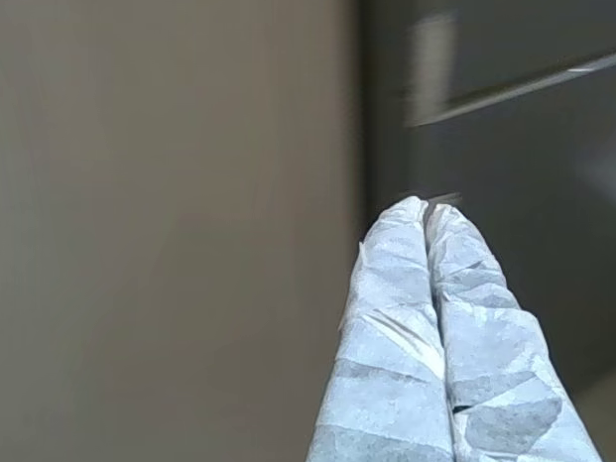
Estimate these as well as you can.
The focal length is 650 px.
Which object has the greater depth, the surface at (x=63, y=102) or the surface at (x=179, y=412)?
surface at (x=179, y=412)

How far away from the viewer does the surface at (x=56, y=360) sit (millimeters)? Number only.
703

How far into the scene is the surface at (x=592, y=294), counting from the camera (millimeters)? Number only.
1002

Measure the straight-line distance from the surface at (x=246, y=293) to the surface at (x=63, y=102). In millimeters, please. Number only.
320

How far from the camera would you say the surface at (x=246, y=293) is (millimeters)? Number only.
772

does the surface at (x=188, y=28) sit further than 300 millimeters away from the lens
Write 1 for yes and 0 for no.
1

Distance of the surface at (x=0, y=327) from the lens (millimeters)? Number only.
644

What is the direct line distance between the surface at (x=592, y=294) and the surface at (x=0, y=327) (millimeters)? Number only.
832

